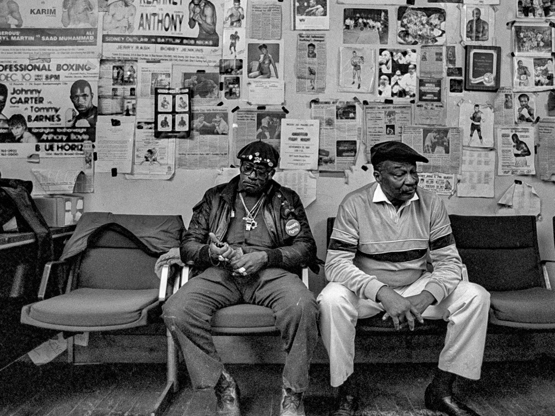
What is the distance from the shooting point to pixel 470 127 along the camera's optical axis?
11.5 feet

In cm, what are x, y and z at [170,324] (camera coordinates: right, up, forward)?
(-53, -57, 251)

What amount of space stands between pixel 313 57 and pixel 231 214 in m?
1.30

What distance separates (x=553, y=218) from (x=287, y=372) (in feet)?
6.89

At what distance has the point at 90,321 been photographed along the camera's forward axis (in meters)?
2.48

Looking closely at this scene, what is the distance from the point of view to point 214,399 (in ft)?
9.31

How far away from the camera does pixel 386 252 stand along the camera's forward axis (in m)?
2.79

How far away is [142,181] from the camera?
349 cm

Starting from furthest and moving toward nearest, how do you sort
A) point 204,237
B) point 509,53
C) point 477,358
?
1. point 509,53
2. point 204,237
3. point 477,358

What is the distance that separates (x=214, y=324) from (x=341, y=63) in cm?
200

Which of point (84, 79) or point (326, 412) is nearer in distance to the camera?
point (326, 412)

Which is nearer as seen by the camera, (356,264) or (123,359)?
(356,264)

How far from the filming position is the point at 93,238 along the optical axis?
3.19m

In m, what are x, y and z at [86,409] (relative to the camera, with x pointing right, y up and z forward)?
(-1.01, -1.06, 2.73)

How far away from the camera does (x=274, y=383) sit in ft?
10.2

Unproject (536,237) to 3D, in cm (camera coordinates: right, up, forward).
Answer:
(174, -19, 335)

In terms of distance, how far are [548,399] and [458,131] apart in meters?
1.75

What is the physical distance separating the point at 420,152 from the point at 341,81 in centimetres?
74

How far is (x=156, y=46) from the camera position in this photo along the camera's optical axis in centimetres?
346

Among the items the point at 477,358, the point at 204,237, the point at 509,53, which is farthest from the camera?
the point at 509,53

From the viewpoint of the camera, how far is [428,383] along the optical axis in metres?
3.11

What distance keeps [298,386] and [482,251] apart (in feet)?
4.98

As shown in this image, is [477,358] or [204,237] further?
[204,237]
